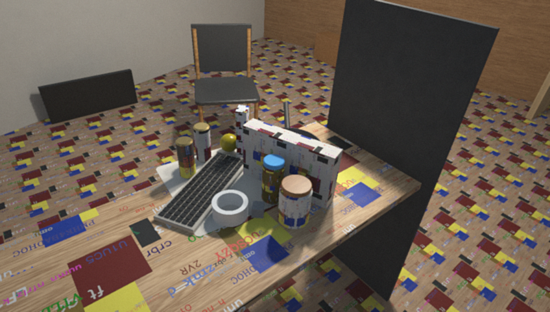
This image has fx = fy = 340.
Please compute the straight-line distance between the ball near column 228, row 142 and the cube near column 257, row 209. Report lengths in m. Somewhere around 0.333m.
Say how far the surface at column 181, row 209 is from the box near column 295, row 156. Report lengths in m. It's about 0.360m.
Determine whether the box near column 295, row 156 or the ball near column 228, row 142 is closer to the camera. It's the box.
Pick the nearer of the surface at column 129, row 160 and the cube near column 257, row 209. The cube near column 257, row 209 is closest.
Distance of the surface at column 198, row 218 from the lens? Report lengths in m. About 0.957m.
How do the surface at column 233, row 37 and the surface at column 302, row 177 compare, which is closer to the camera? The surface at column 302, row 177 is closer.
